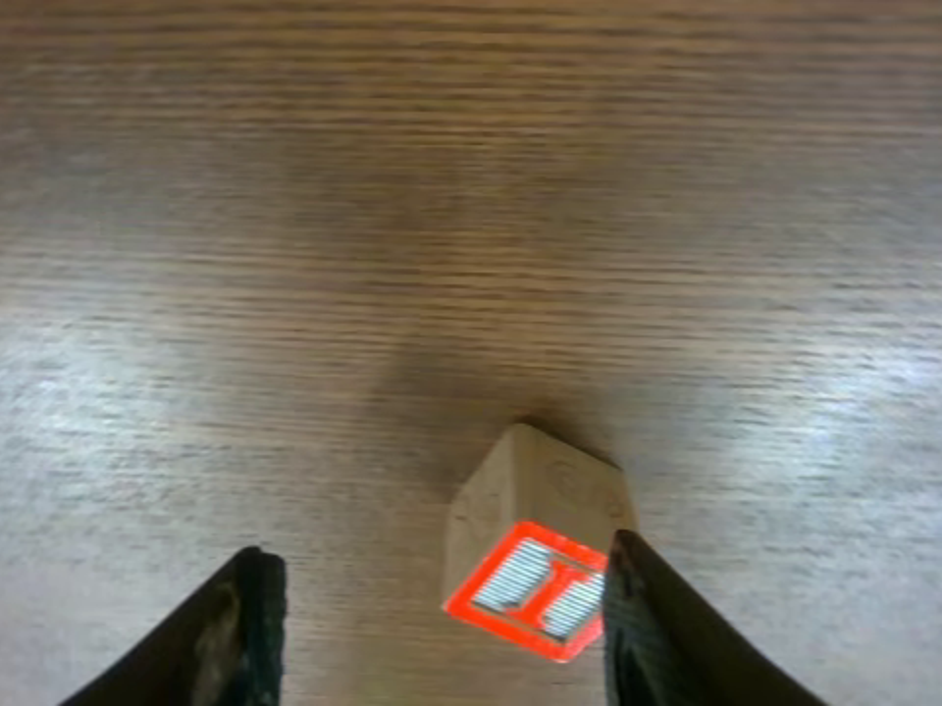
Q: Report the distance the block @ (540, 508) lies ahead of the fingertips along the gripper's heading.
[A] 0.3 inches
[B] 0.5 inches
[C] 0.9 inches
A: [C]
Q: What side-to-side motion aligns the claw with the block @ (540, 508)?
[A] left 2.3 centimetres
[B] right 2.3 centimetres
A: [B]
